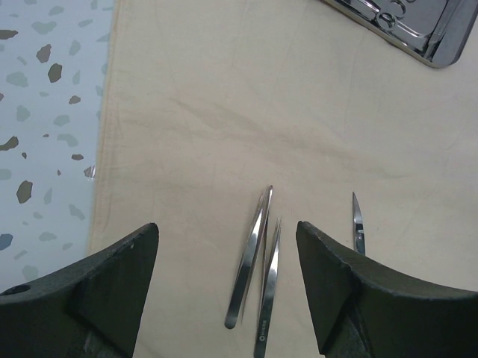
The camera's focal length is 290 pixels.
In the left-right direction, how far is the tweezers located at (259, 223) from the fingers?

right 2.4cm

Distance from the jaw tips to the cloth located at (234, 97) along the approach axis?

about 18.7cm

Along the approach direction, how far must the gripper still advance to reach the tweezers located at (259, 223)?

about 7.6cm

